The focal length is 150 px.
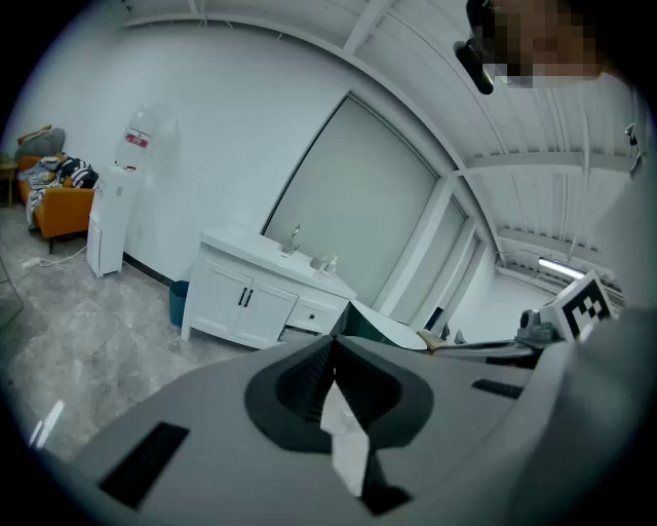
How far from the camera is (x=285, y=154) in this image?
3.561ft

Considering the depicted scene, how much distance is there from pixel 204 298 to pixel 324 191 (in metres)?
1.296

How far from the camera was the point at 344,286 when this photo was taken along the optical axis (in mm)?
1200

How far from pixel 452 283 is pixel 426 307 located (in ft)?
2.547

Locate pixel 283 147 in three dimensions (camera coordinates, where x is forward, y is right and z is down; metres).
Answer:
(1.062, -0.384, -0.923)

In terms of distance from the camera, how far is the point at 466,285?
2.433 meters

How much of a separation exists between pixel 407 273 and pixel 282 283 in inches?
60.59

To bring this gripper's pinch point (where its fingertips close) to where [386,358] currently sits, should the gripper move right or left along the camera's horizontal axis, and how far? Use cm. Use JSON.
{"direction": "right", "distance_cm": 2.1}

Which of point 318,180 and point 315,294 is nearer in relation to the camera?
point 315,294

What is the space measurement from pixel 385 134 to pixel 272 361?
211.6 centimetres

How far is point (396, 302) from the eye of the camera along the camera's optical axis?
6.175 feet

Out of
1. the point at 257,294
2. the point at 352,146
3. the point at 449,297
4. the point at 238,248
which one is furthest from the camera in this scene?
the point at 449,297

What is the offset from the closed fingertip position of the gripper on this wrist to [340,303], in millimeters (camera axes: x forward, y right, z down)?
(930, 54, 239)

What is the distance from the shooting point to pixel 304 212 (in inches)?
55.16

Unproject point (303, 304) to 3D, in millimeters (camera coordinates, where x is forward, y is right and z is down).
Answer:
(942, -175, 273)

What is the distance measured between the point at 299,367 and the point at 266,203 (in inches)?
51.28

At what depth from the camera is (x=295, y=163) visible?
113.1 centimetres

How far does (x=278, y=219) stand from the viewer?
1349mm

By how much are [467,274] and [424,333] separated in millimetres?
1599

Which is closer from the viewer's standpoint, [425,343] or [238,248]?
[238,248]

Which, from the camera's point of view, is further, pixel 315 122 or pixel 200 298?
pixel 315 122

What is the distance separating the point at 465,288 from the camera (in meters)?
2.430

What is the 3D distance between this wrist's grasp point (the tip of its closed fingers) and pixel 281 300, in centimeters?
87.0

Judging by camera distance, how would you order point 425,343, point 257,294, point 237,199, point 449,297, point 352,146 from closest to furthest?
1. point 257,294
2. point 237,199
3. point 352,146
4. point 425,343
5. point 449,297

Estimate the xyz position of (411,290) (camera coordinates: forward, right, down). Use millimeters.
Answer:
(2098, 1166, 426)

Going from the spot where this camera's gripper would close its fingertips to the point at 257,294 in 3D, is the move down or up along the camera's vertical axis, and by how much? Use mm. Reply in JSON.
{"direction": "down", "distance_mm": 141}

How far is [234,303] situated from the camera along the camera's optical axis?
815mm
